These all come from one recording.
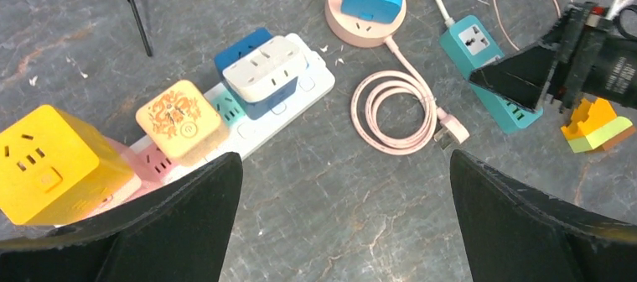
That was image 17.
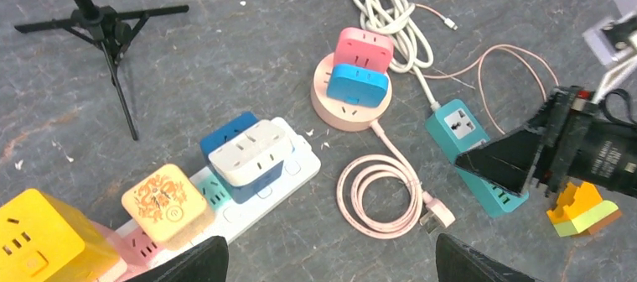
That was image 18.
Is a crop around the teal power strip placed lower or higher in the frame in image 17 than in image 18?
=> higher
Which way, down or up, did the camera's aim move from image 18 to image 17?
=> down
